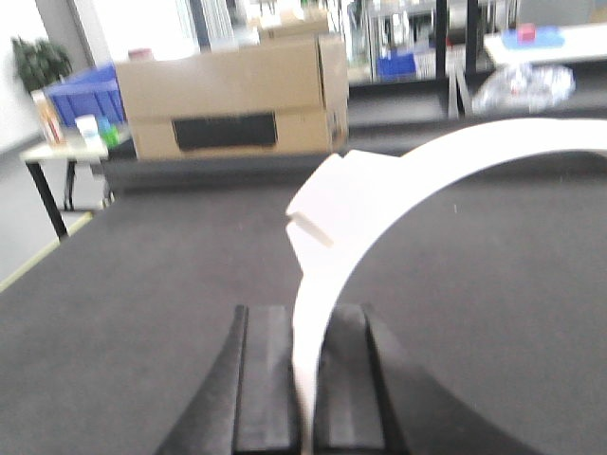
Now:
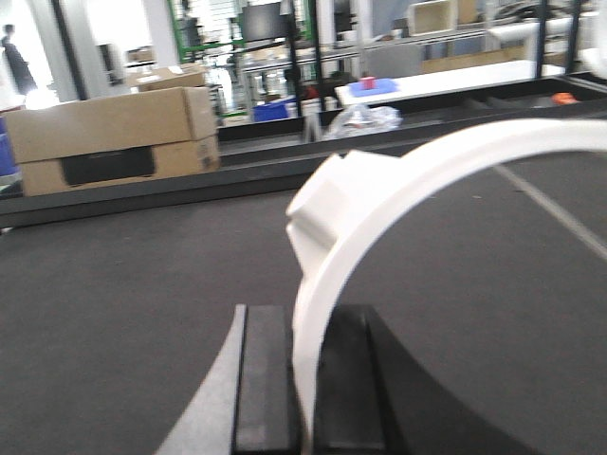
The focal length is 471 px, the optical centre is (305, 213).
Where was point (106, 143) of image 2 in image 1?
[224, 105]
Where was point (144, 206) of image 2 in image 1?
[260, 180]
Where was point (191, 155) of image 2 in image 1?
[318, 125]
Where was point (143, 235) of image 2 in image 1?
[258, 218]
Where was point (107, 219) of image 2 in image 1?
[220, 191]
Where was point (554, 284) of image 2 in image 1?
out of view
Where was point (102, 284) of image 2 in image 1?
[210, 280]
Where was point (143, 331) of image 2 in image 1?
hidden
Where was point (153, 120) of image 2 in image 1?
[278, 81]
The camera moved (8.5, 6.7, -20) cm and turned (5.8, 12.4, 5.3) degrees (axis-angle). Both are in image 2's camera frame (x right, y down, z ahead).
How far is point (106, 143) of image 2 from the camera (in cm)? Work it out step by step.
In image 1: (224, 105)
Lens distortion: small
With the camera's turn undone = (224, 105) rotated by (-5.8, -12.4, -5.3) degrees = (108, 162)
Shift in y = 162 − 143 = 19 px
Pixels from centre = 162 − 213 = -51 px
Depth = (focal length × move down − pixels from centre × move ahead) / shift = (471 × 6.7 − (-51) × (-20)) / 19 = (3155.7 − 1020) / 19 = 2135.7 / 19 = 112.4 cm
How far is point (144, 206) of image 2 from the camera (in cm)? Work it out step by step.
In image 1: (260, 180)
Lens distortion: small
With the camera's turn undone = (260, 180) rotated by (-5.8, -12.4, -5.3) degrees = (153, 237)
Shift in y = 237 − 206 = 31 px
Pixels from centre = 237 − 213 = 24 px
Depth = (focal length × move down − pixels from centre × move ahead) / shift = (471 × 6.7 − 24 × (-20)) / 31 = (3155.7 − (-480)) / 31 = 3635.7 / 31 = 117.3 cm
